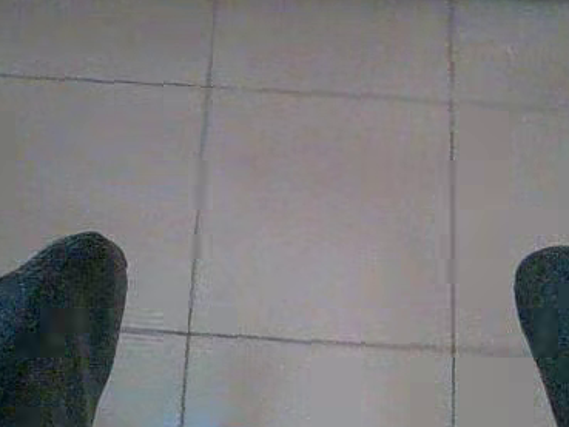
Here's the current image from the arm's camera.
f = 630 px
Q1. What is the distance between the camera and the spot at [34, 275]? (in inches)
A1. Approximately 3.1 inches

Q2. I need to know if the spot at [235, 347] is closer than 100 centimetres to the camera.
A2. Yes

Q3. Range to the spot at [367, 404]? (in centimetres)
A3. Approximately 68.1 centimetres

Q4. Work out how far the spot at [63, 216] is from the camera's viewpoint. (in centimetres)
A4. Approximately 70.0 centimetres

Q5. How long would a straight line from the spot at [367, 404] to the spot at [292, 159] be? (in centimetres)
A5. Approximately 29.4 centimetres

